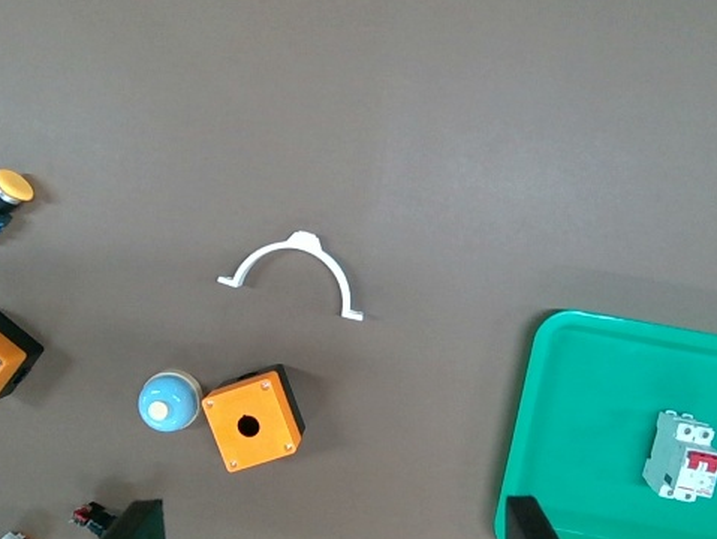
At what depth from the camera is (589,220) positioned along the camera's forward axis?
57.7 centimetres

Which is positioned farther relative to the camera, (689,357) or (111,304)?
(111,304)

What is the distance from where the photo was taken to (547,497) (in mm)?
603

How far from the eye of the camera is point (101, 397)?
2.083 feet

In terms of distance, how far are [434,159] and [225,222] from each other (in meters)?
0.224

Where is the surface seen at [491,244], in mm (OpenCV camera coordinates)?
(135, -25, 587)

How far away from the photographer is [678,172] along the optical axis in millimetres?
566

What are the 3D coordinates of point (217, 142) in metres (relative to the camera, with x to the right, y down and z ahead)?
(-0.143, -0.129, 0.601)

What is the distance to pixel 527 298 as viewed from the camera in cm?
58.8

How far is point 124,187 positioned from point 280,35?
0.224 metres

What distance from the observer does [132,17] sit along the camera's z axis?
59.7cm

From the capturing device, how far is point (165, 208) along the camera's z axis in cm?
61.1

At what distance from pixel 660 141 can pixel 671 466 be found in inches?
12.48

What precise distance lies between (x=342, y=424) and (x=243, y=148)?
30.6 cm

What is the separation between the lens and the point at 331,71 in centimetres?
58.5

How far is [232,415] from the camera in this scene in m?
0.560

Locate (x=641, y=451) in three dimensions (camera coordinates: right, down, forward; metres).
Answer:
(0.298, 0.192, 0.591)

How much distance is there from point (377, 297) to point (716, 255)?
13.49 inches

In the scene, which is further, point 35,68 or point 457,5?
point 35,68

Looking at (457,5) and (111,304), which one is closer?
(457,5)

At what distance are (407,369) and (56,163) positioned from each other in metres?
0.427
